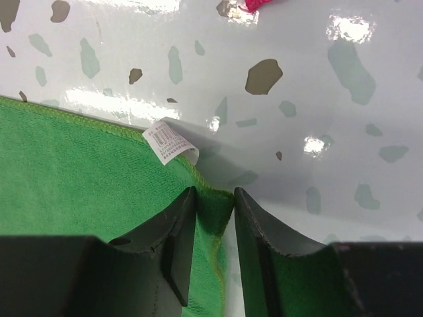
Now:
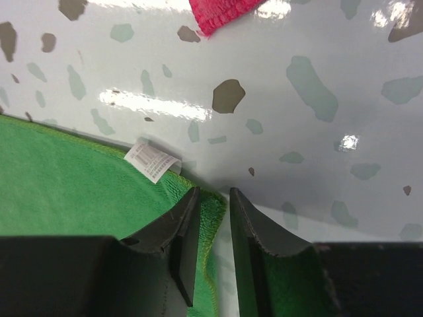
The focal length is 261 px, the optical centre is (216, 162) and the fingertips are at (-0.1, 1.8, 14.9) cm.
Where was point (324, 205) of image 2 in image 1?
[349, 187]
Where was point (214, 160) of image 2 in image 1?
[240, 143]
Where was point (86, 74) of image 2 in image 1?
[103, 49]
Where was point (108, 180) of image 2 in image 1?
[116, 168]
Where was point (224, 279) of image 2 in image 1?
[235, 271]
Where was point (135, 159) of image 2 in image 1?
[153, 137]
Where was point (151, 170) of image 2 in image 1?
[164, 151]
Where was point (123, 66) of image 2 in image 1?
[149, 41]
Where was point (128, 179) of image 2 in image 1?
[140, 166]
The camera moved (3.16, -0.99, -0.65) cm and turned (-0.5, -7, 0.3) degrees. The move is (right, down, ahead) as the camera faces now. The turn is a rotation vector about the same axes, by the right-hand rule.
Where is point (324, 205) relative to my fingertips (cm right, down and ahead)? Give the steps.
Match in image 1: (349, 187)
Lens distortion: small
With the camera's turn undone = (349, 187) rotated by (0.5, 7, -0.3) degrees = (392, 186)
Parallax in x = 392 − 324 = 68 px
Pixels from centre = 392 − 216 = 176 px
Depth = (focal length × move right − pixels from centre × move ahead) / parallax = (261 × 3.16 − 176 × (-0.65)) / 68 = (824.76 − (-114.4)) / 68 = 939.16 / 68 = 13.8 cm
Right of the camera = (x − centre x) × depth / focal length = (324 − 216) × 13.8 / 261 = 5.7 cm
Down from the camera = (y − centre y) × depth / focal length = (205 − 162) × 13.8 / 261 = 2.3 cm
Offset = (right, down, depth) − fingertips = (5.7, 2.3, 13.8) − (-0.1, 1.8, 14.9) = (5.8, 0.5, -1.1) cm
Between the fingers? no
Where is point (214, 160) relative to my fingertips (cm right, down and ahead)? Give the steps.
Match in image 1: (240, 143)
Lens distortion: small
With the camera's turn undone = (240, 143) rotated by (0.5, 7, -0.3) degrees = (273, 140)
Parallax in x = 273 − 214 = 59 px
Pixels from centre = 273 − 216 = 57 px
Depth = (focal length × move right − pixels from centre × move ahead) / parallax = (261 × 3.16 − 57 × (-0.65)) / 59 = (824.76 − (-37.05)) / 59 = 861.81 / 59 = 14.6 cm
Right of the camera = (x − centre x) × depth / focal length = (214 − 216) × 14.6 / 261 = -0.1 cm
Down from the camera = (y − centre y) × depth / focal length = (160 − 162) × 14.6 / 261 = -0.1 cm
Offset = (right, down, depth) − fingertips = (-0.1, -0.1, 14.6) − (-0.1, 1.8, 14.9) = (0.0, -1.9, -0.3) cm
Between the fingers? maybe
